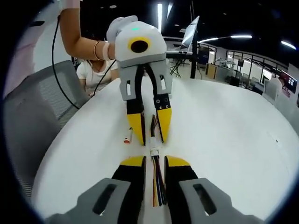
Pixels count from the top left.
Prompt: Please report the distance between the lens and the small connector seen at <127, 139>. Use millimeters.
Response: From the lens, the small connector seen at <127, 139> is about 150 millimeters away.

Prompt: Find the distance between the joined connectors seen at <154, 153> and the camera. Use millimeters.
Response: The camera is separated from the joined connectors seen at <154, 153> by 126 millimeters.

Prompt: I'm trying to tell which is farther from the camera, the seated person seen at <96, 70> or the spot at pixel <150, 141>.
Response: Checking the seated person seen at <96, 70> against the spot at pixel <150, 141>, the farther from the camera turns out to be the seated person seen at <96, 70>.

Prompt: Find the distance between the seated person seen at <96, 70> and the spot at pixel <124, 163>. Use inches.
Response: As the crow flies, the seated person seen at <96, 70> to the spot at pixel <124, 163> is 32.7 inches.

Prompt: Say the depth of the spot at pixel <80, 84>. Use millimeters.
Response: The distance between the lens and the spot at pixel <80, 84> is 265 millimeters.

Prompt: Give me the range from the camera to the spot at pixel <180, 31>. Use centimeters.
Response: The spot at pixel <180, 31> lies at roughly 394.2 centimeters from the camera.

